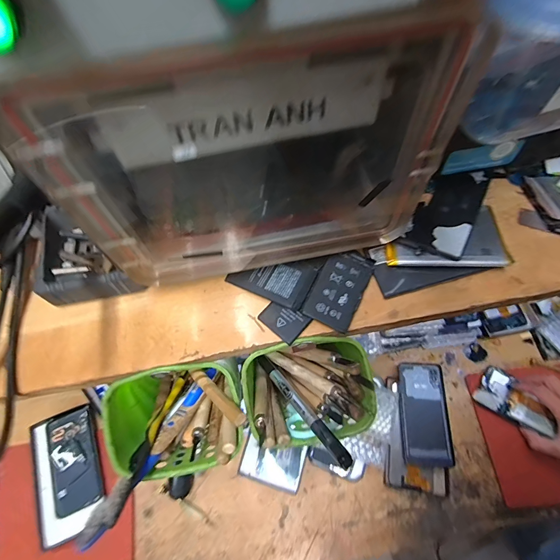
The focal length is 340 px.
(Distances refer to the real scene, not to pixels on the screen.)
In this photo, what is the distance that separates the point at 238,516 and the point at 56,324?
0.44 m

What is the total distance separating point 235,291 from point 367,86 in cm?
17.1

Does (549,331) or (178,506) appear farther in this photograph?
(549,331)

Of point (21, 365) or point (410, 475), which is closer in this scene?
point (21, 365)

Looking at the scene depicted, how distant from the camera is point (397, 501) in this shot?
524 millimetres

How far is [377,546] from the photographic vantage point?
503 mm

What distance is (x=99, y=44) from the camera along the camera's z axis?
113 mm

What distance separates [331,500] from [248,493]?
13.1cm

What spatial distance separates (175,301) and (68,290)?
7.8cm

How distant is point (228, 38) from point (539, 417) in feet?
2.20

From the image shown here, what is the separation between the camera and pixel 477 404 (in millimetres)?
576

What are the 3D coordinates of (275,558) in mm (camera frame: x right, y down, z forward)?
(-7, 414, 505)

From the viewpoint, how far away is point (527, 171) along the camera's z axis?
0.31 meters

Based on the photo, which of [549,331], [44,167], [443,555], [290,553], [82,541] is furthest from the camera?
[443,555]

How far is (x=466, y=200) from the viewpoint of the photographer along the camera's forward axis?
291 mm

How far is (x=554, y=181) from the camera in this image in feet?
0.98

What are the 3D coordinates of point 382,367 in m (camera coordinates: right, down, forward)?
(0.187, 0.160, 0.620)

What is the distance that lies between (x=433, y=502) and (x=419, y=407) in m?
0.14

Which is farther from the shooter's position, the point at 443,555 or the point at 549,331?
the point at 443,555

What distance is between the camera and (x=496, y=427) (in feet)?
1.82

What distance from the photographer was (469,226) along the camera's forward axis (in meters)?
0.27

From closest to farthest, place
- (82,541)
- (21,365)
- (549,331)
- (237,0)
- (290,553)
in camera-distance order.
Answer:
(237,0) < (82,541) < (21,365) < (290,553) < (549,331)

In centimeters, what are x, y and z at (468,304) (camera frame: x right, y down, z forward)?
(14.7, 1.9, 26.5)
